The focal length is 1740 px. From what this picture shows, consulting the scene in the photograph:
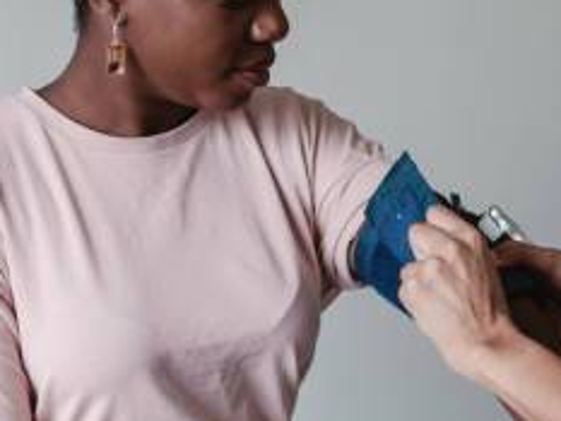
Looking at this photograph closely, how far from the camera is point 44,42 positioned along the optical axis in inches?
86.2

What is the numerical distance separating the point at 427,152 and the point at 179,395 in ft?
3.67

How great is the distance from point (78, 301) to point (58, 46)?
2.70ft

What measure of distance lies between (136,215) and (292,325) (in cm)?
16

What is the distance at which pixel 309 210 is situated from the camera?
61.5 inches

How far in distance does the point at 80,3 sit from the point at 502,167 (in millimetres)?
1192

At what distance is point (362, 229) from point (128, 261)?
7.9 inches

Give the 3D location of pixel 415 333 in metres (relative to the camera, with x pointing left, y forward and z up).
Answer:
(-0.19, 2.52, -0.18)

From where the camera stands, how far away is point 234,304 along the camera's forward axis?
1.49m

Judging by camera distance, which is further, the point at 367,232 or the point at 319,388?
the point at 319,388

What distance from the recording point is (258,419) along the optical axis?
1.52m

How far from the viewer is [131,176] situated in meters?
1.49

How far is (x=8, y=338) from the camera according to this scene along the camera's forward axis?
4.65 feet

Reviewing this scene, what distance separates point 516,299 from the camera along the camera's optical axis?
141 centimetres

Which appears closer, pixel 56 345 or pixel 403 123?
pixel 56 345

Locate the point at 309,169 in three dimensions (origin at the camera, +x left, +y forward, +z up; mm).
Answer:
(-26, 1567, 37)

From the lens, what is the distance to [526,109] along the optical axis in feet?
8.52

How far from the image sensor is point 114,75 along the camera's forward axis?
4.84 feet

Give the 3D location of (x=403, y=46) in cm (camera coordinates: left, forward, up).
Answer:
(-17, 246, 23)

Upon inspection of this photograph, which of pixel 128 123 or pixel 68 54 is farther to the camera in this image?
pixel 68 54

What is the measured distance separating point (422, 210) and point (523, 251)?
93 millimetres
